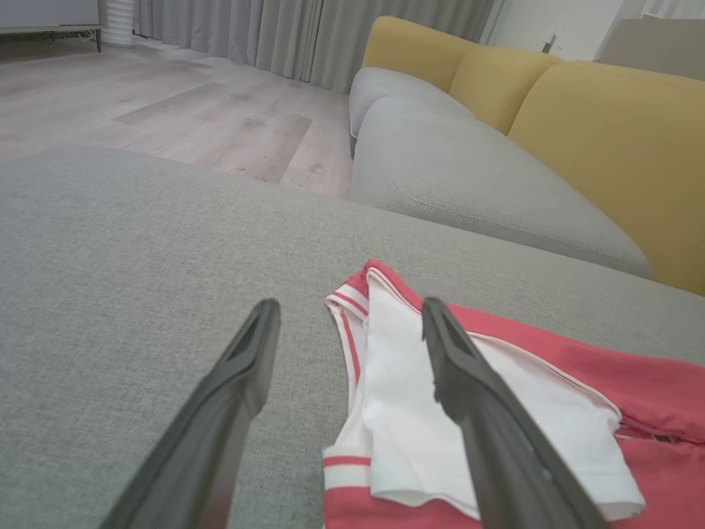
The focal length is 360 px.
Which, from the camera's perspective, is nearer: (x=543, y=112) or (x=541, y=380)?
(x=541, y=380)

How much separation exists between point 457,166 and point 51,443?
0.733 meters

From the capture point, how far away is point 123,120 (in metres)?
1.447

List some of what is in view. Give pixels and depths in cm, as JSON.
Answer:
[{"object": "white sleeve", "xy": [407, 411], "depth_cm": 17.6}]

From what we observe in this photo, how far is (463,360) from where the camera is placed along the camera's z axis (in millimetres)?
81

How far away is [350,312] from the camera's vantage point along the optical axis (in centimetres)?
24.0

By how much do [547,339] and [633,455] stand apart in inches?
3.10

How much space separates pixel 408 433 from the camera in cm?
16.5

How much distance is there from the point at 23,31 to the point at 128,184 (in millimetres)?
2297

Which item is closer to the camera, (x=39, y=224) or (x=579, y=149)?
(x=39, y=224)

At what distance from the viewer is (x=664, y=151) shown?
0.783m

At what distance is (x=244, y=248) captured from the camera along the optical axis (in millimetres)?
276

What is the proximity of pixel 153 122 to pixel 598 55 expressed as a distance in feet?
6.380

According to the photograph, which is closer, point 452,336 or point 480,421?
point 480,421

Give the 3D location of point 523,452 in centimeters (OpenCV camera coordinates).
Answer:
(3.0, 3.3, 6.0)

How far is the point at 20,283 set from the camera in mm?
199

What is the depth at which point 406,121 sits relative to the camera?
1034mm

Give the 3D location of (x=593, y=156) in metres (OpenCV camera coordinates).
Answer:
(0.671, -0.301, 1.003)
